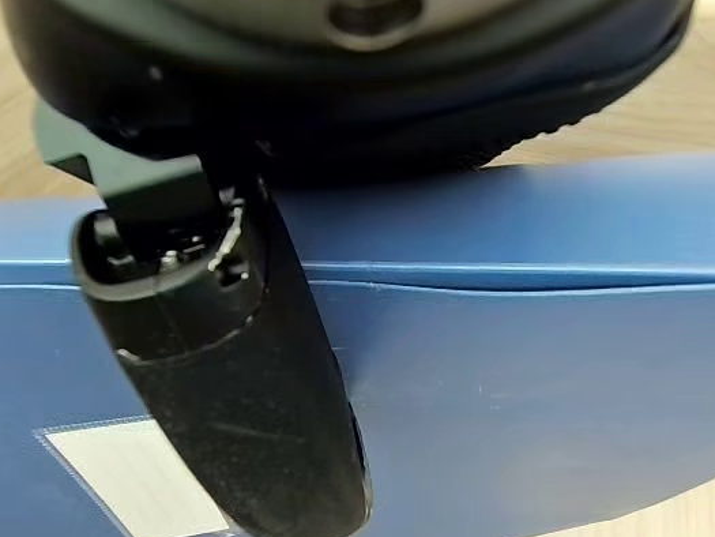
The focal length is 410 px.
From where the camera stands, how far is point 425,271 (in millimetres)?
81

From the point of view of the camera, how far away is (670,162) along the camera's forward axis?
0.105 metres

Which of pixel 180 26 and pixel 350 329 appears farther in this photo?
pixel 350 329

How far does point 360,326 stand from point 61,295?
0.061 meters

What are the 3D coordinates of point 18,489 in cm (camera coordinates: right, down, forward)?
(-10.3, 6.7, 11.2)

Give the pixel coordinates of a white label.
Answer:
[130,479]

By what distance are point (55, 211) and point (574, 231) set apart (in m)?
0.109

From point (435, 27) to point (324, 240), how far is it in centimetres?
4.3

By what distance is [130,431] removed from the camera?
103 mm

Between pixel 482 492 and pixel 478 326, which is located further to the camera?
pixel 482 492

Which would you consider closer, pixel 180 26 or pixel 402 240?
pixel 180 26

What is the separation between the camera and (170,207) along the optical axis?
2.19 inches

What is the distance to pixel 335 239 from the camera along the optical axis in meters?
0.083

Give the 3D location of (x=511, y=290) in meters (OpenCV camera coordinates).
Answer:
(0.031, 0.005, 0.085)

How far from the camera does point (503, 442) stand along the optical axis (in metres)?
0.120

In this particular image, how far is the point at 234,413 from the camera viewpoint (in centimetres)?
6.1

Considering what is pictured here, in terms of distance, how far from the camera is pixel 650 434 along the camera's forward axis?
12.5 cm

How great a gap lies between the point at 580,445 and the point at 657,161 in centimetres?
8.1
